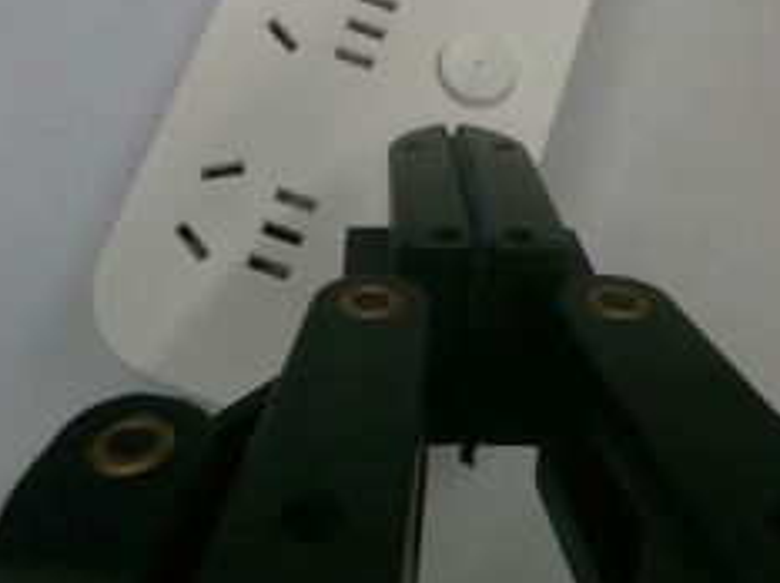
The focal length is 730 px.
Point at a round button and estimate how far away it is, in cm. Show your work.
Pixel: (477, 55)
Edge pixels: (440, 68), (517, 68)
Apparent span = 517 - 440 = 77 px
True span ≈ 1.4 cm
Depth = focal length · true span / apparent span = 730 · 1.4 / 77 = 13.3 cm
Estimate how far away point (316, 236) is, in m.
0.127
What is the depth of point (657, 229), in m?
0.160
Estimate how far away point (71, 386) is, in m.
0.148
